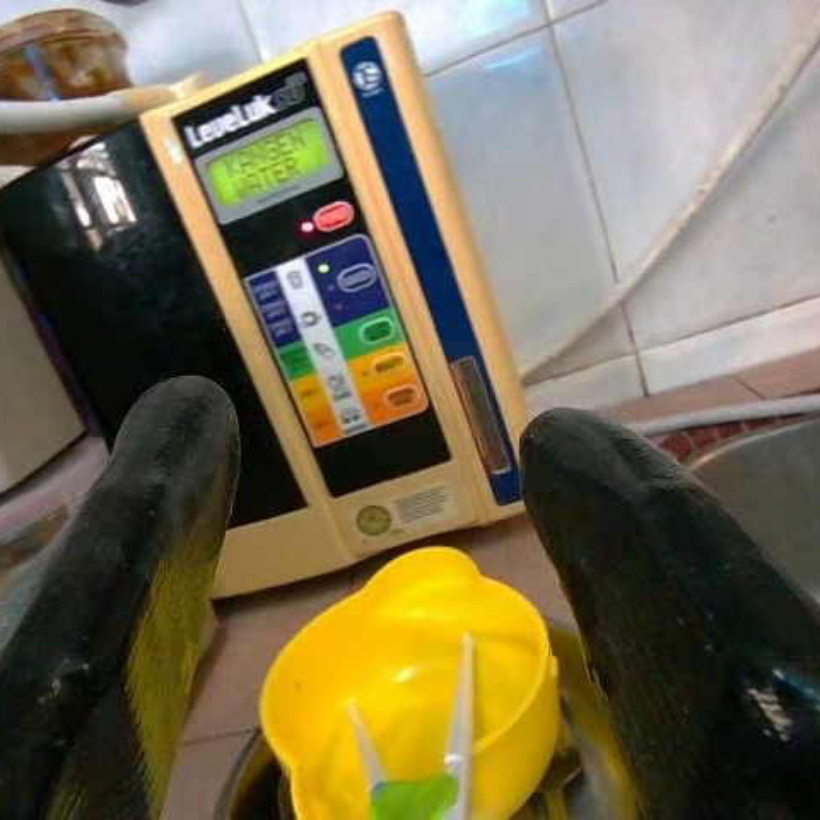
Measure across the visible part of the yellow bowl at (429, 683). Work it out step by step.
Real span ≈ 10.8 cm
Opposite edges: (265, 683), (556, 683)
Apparent span = 556 - 265 = 291 px
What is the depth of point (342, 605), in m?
0.297
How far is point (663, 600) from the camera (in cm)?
6.6
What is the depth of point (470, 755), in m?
0.205
